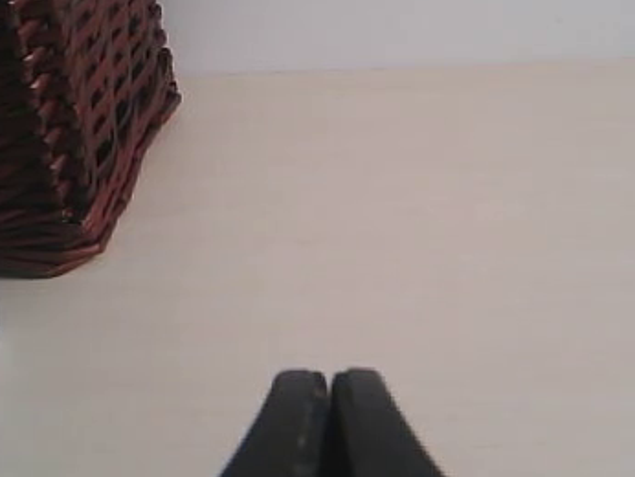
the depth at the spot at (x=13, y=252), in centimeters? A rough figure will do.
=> Around 47 centimeters.
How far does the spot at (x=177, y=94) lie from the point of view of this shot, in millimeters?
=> That's 629 millimeters.
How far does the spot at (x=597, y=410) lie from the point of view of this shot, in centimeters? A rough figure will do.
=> Depth: 37 centimeters.
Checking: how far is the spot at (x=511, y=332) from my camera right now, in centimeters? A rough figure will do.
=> The depth is 41 centimeters.
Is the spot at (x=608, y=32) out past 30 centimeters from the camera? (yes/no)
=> Yes
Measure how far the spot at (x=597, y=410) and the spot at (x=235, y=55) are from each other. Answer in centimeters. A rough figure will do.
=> Just about 39 centimeters.
